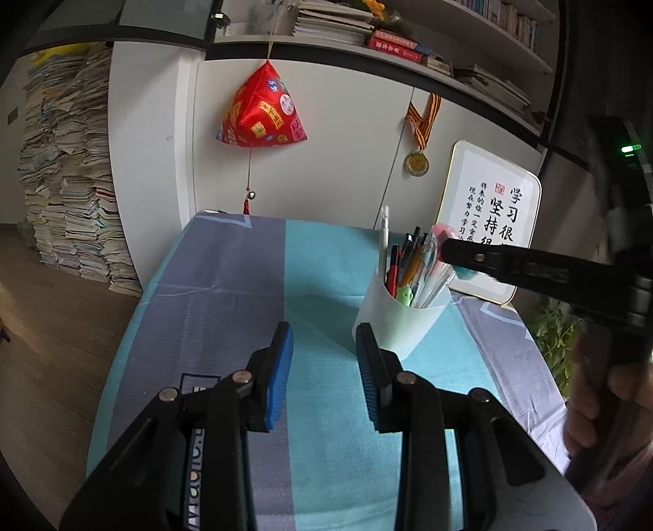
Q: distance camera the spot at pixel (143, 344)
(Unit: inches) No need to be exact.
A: approx. 8 in
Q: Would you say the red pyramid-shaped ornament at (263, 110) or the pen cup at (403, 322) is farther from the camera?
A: the red pyramid-shaped ornament
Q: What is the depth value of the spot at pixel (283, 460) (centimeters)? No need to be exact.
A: approx. 16 cm
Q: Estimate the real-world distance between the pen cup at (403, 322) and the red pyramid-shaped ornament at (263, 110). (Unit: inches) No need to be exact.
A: approx. 16 in
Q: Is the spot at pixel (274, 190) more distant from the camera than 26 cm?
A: yes
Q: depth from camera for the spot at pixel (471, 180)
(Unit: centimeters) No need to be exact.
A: approx. 33 cm
